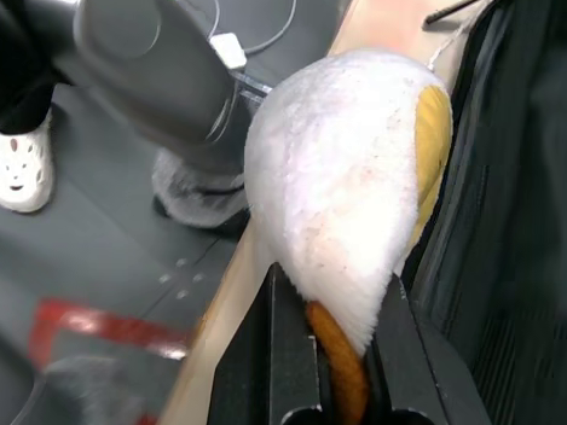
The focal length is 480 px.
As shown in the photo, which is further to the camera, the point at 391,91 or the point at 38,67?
the point at 38,67

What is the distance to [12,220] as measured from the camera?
2.683 feet

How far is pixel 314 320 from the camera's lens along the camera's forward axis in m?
0.07

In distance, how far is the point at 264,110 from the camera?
0.303ft

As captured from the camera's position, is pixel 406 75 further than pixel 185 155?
No

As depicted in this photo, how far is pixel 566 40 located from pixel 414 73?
12.7 cm

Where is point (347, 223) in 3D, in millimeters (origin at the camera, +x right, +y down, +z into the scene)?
(9, 2, 68)

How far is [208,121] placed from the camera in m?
0.40

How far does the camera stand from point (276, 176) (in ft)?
0.25

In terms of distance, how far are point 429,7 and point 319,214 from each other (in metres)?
0.17

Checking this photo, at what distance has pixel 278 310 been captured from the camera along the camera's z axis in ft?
0.22

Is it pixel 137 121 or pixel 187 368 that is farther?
pixel 137 121

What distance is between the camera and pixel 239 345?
0.217ft

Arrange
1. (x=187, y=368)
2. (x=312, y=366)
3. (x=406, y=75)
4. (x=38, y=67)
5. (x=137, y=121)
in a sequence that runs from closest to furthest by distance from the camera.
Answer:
1. (x=312, y=366)
2. (x=406, y=75)
3. (x=187, y=368)
4. (x=38, y=67)
5. (x=137, y=121)

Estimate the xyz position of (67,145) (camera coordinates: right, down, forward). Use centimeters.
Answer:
(-40.4, -12.5, 87.8)

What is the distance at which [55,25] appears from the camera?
0.28m

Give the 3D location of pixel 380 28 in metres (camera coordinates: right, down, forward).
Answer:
(0.040, -0.077, 0.197)

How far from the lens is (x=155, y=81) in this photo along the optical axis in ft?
1.10

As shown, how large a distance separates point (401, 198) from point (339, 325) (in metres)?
0.02

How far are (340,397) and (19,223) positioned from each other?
0.89 meters

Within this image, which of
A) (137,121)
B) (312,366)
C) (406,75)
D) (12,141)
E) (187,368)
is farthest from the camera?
(12,141)
